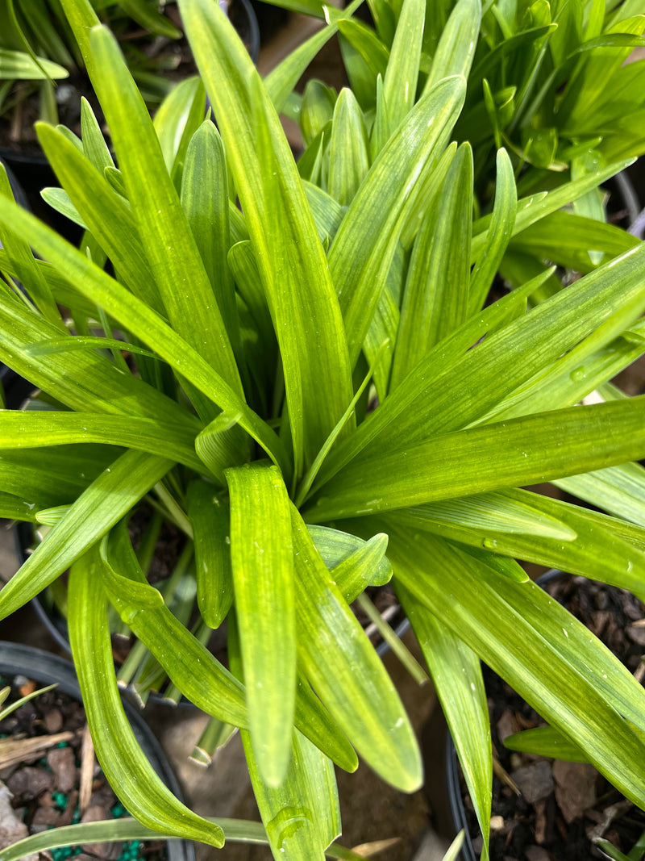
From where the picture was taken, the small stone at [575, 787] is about 393 mm away.
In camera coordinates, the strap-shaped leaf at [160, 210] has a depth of 243 mm.
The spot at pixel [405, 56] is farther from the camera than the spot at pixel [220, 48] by 113 mm.
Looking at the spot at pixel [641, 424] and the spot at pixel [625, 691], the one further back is the spot at pixel [625, 691].
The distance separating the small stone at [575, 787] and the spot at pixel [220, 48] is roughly 366 mm.
